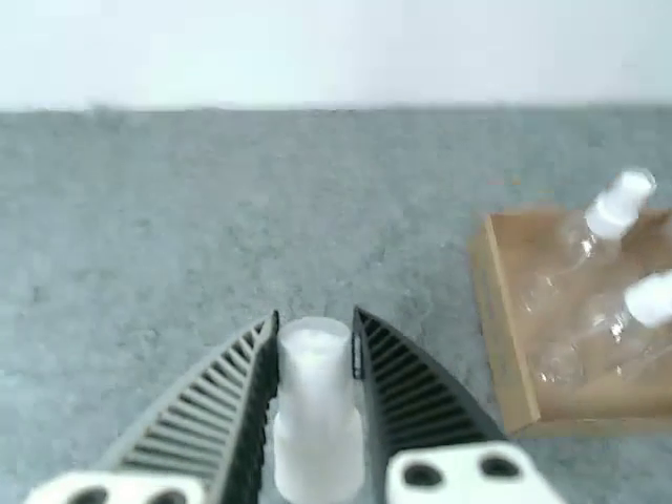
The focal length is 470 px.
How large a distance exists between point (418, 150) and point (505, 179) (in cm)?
8.0

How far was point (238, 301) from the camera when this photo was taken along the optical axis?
0.349m

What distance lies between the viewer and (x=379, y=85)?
18.72 inches

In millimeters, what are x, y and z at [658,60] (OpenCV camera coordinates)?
(311, -187, 453)

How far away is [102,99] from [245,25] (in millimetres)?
175

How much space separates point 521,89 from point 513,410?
12.92 inches

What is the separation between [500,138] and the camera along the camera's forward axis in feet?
1.448

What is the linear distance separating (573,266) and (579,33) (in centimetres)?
23.1

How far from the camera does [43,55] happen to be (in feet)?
1.471

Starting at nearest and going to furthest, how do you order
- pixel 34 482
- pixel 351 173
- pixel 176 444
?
pixel 176 444 → pixel 34 482 → pixel 351 173

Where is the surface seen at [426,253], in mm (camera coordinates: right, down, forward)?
(73, -1, 376)

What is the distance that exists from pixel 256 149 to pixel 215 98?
110 millimetres

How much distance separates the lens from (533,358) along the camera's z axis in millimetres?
342

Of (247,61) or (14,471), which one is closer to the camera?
(14,471)

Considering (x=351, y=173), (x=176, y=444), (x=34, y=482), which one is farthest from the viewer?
(x=351, y=173)

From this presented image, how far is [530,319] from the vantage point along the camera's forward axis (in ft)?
1.156

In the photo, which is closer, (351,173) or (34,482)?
(34,482)

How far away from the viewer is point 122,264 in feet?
1.187

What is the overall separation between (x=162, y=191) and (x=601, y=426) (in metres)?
0.367

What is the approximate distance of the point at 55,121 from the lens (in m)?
0.432

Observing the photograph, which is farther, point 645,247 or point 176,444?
point 645,247

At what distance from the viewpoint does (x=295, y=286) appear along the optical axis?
0.357 meters

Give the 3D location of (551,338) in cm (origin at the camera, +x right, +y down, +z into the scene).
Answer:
(15.7, 6.0, 34.3)
